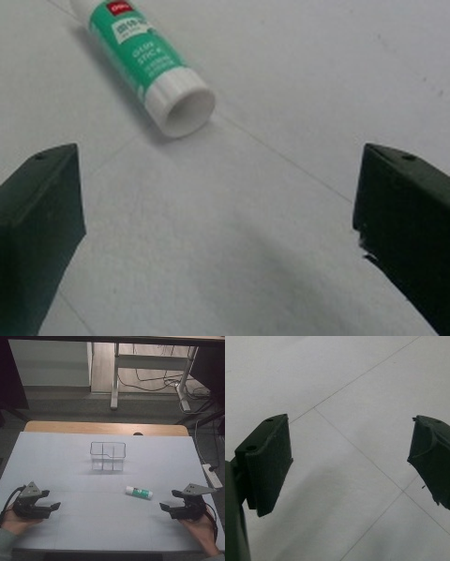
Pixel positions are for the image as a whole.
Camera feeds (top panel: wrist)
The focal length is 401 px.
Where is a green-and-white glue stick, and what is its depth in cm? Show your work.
Position in the image: (143, 52)
Endpoints: (117, 70), (162, 38)
Apparent size = √((162 − 117)² + (70 − 38)²) = 55 px
Actual size ≈ 2.3 cm
Distance = focal length × actual size / apparent size = 401 × 2.3 / 55 = 16.8 cm
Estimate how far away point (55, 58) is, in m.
0.203
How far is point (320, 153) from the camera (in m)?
0.160
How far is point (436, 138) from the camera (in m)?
0.160
